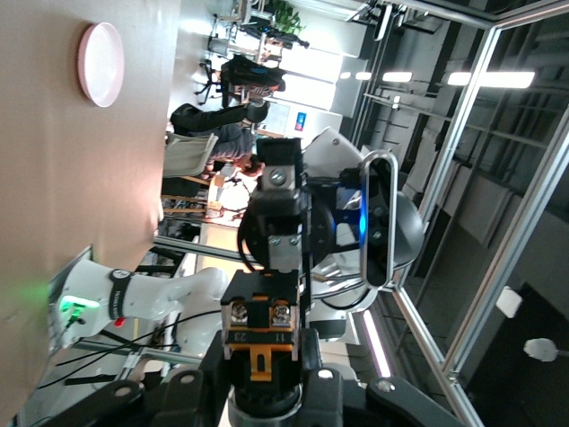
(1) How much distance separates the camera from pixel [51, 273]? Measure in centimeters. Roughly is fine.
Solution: 73cm.
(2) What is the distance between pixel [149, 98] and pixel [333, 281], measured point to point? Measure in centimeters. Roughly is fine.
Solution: 102cm.
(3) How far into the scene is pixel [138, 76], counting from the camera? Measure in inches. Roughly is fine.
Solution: 39in.
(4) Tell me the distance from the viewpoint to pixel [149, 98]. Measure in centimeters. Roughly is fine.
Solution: 112cm.
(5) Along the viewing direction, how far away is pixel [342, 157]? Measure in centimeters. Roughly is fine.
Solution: 31cm.
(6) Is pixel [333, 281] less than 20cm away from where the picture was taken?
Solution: No.
